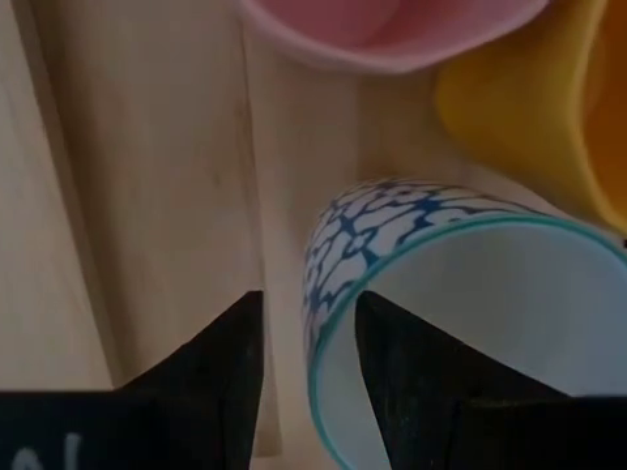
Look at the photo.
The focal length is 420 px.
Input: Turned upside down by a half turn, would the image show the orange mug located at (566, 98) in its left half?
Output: Yes.
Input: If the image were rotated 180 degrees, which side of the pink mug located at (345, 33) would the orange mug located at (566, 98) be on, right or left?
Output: Left.
